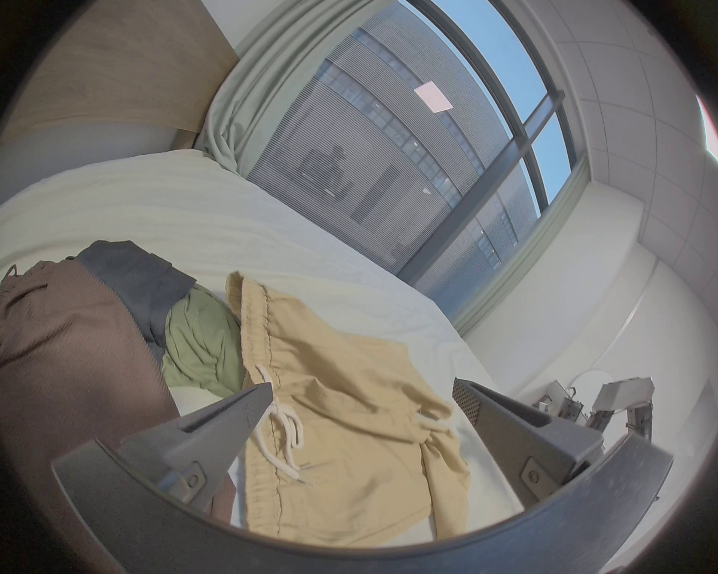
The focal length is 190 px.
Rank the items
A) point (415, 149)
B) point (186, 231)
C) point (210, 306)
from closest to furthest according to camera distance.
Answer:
1. point (210, 306)
2. point (186, 231)
3. point (415, 149)

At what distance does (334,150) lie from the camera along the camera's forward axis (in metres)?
0.937

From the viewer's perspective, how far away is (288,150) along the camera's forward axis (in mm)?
871

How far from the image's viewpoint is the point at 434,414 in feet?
1.023

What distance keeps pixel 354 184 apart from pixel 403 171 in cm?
33.3

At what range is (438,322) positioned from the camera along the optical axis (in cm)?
111.7

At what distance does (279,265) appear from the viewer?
42.4 centimetres

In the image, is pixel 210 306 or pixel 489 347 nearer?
pixel 210 306

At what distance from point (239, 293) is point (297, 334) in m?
0.095

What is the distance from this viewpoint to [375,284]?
840 millimetres

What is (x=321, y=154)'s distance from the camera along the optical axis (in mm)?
935

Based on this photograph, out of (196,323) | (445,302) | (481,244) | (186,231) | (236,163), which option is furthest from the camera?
(445,302)

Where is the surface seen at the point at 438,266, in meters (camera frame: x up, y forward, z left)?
(0.178, 1.501, -0.645)

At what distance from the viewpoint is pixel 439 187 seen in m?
1.233

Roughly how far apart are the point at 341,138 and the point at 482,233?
1309 mm

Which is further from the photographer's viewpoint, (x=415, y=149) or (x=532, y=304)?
(x=532, y=304)

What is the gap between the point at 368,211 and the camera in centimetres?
121.4

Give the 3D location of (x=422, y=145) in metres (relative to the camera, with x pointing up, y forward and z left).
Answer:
(0.909, 1.029, -0.404)

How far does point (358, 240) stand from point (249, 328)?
119.8 cm

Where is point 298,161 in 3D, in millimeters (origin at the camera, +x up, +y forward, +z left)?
(693, 925, 333)

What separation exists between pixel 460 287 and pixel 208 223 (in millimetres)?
1904

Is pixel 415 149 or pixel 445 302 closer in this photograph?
pixel 415 149

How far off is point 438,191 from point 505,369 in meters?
1.832
